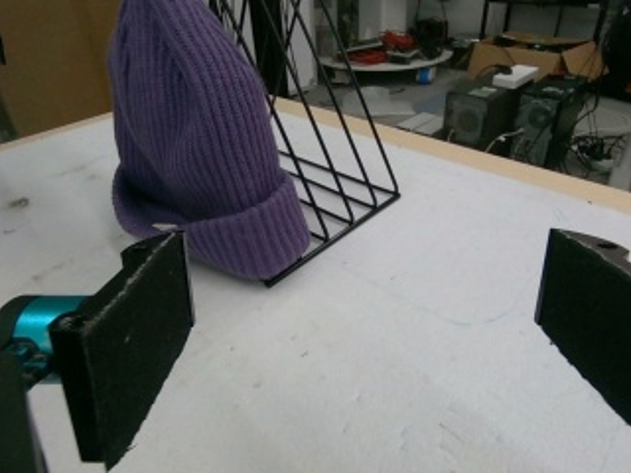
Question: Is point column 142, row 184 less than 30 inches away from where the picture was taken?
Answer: Yep

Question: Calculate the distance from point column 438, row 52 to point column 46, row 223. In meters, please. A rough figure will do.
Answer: 3.01 meters

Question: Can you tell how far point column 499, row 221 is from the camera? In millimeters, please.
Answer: 350 millimeters

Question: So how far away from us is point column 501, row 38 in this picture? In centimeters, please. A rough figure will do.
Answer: 249 centimeters

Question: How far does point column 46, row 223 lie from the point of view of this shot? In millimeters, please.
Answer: 394 millimeters

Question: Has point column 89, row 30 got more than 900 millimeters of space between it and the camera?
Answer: Yep

